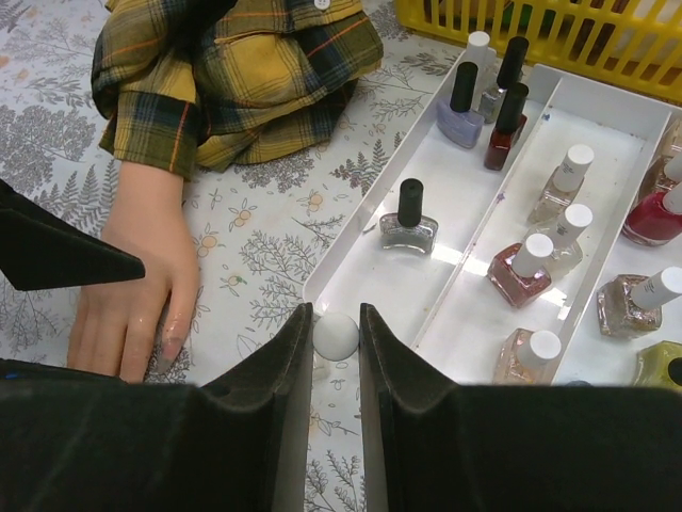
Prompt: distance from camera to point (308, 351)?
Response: Roughly 4.3 inches from the viewpoint.

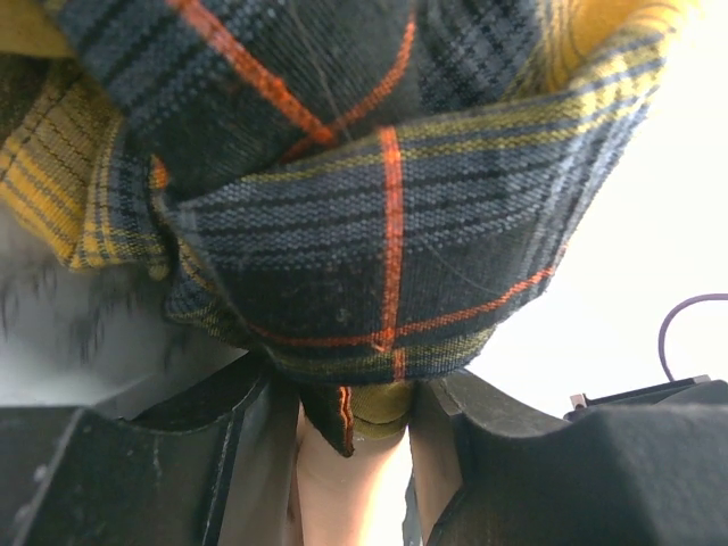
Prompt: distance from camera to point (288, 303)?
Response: Roughly 3.3 inches from the viewpoint.

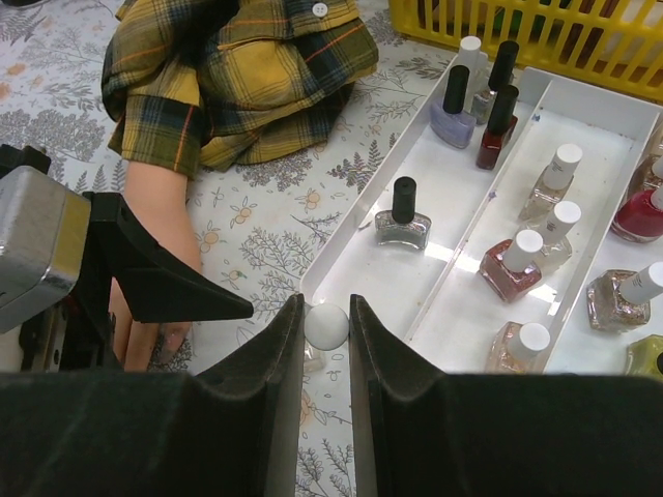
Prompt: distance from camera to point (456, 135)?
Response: Roughly 13.3 inches from the viewpoint.

